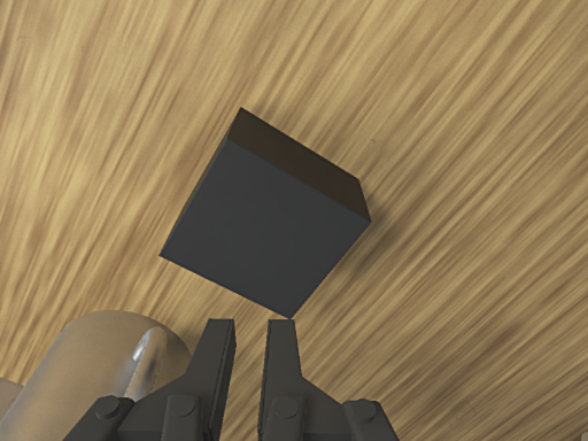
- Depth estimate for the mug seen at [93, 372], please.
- 22.0 cm
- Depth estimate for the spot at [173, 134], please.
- 20.7 cm
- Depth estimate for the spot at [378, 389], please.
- 29.2 cm
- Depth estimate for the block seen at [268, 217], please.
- 17.7 cm
